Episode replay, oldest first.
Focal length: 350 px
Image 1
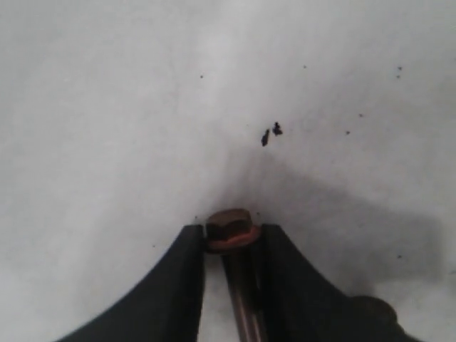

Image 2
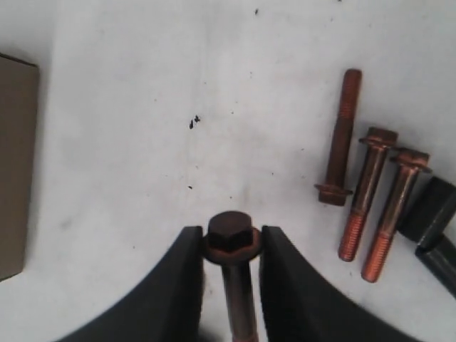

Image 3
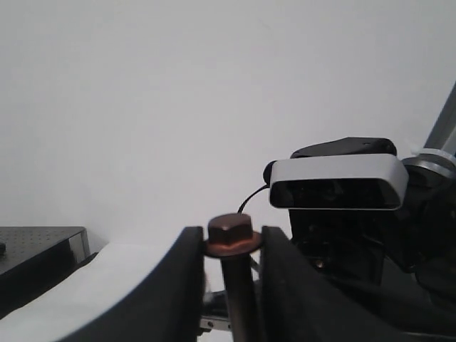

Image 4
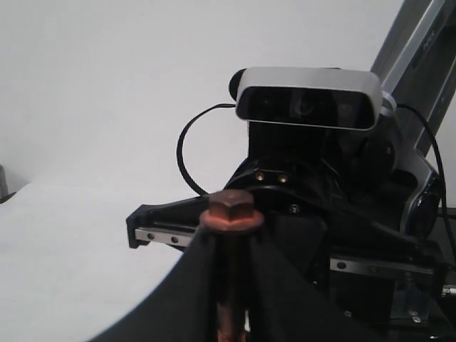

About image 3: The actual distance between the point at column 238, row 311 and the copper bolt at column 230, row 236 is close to 2.4 cm.
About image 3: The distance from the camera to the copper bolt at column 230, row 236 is 10.5 cm.
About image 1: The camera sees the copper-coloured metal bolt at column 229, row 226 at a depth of 11.0 cm.
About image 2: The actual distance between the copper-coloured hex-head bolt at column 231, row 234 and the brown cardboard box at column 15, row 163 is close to 19.3 cm.
